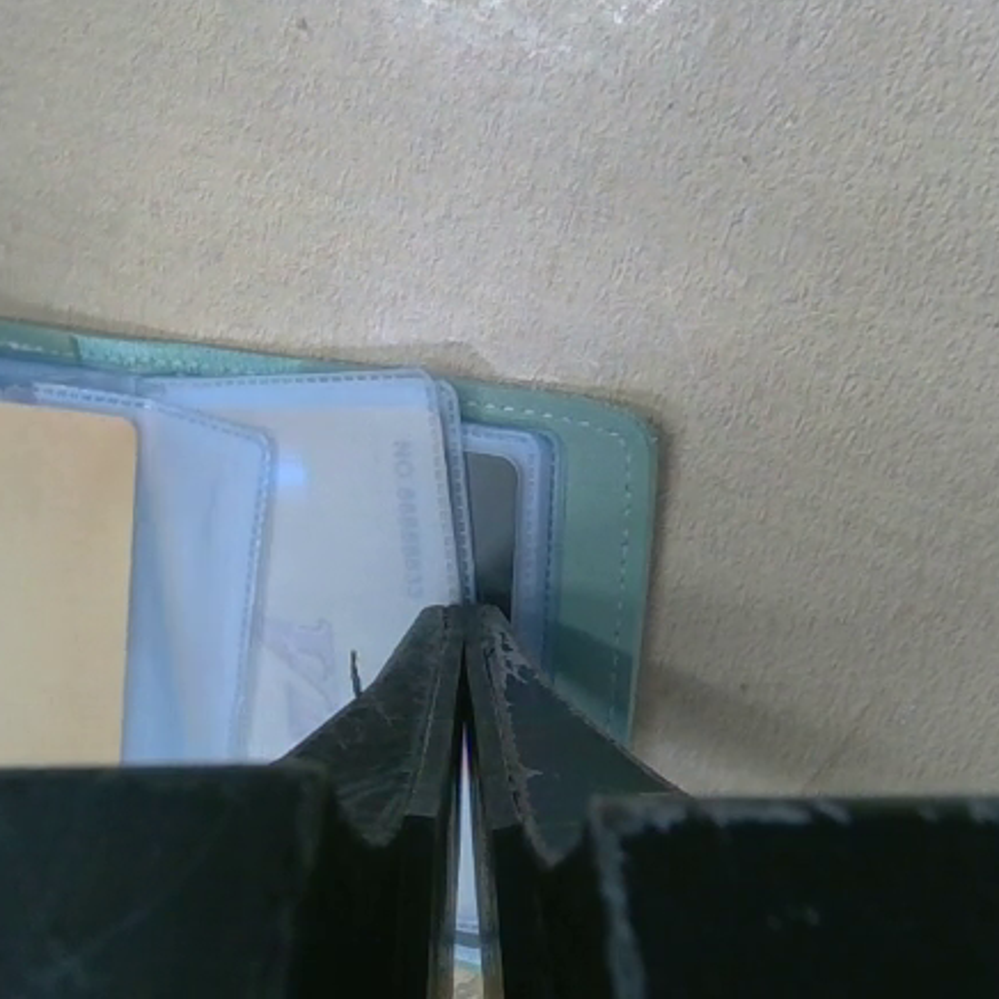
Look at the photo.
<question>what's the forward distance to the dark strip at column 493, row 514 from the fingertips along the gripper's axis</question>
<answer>Approx. 1.5cm.</answer>
